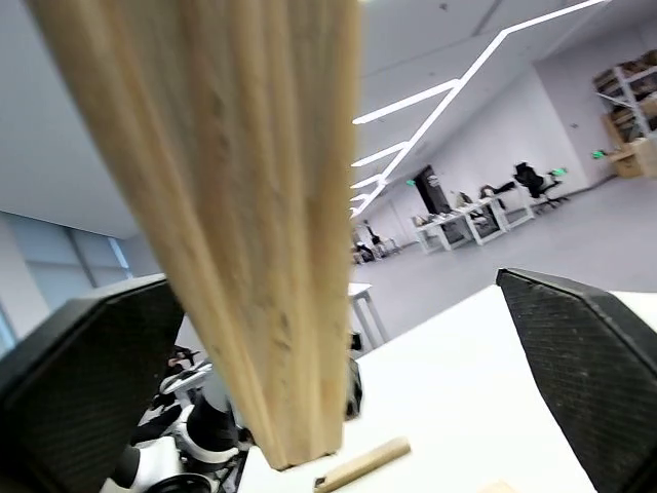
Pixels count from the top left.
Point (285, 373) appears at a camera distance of 9 centimetres.
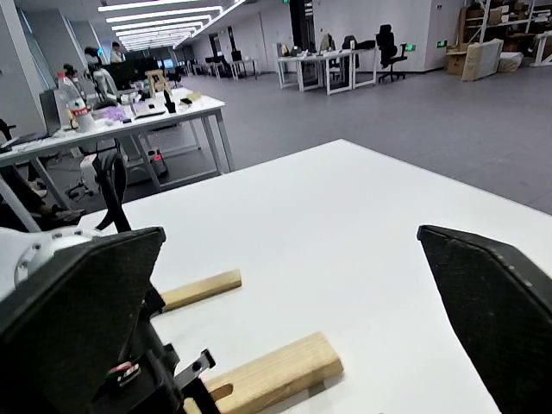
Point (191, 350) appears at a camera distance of 28 centimetres.
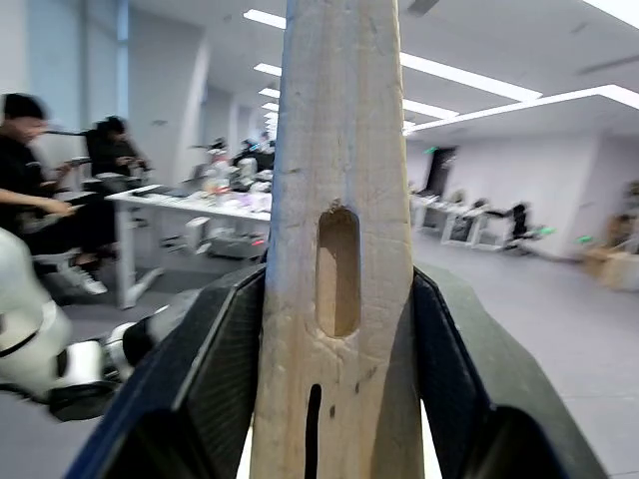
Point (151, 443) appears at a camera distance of 5 centimetres.
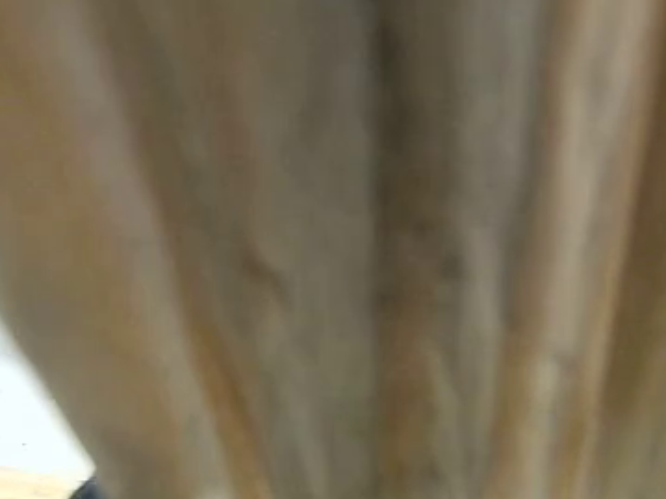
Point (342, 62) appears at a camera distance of 4 centimetres.
